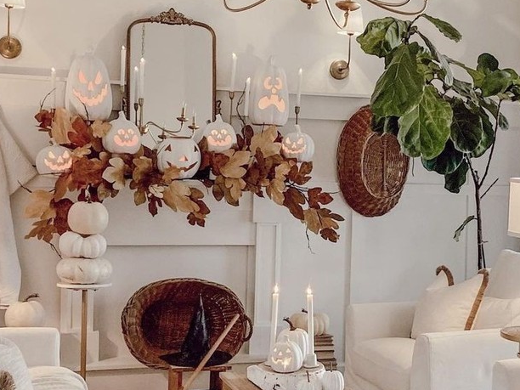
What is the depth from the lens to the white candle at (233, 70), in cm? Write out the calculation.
Edges: (235, 53), (232, 92)
True size across the line of sight: about 19.9 cm
Size in pixels = sqrt((235 - 232)^2 + (92 - 53)^2) = 39 px
Focal length: about 850 px
Depth = focal length * true size / size in pixels = 850 * 19.9 / 39 = 433.7 cm
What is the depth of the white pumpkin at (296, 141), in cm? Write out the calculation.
Edges: (298, 124), (298, 161)
True size across the line of sight: about 18.9 cm
Size in pixels = 161 - 124 = 37 px
Depth = focal length * true size / size in pixels = 850 * 18.9 / 37 = 434.2 cm
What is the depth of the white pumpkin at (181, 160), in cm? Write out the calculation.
Edges: (156, 157), (201, 158)
True size across the line of sight: about 21.6 cm
Size in pixels = sqrt((201 - 156)^2 + (158 - 157)^2) = 45 px
Depth = focal length * true size / size in pixels = 850 * 21.6 / 45 = 408.0 cm
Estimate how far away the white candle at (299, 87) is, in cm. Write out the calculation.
Edges: (300, 68), (298, 107)
True size across the line of sight: about 20.6 cm
Size in pixels = sqrt((300 - 298)^2 + (107 - 68)^2) = 39 px
Depth = focal length * true size / size in pixels = 850 * 20.6 / 39 = 449.0 cm
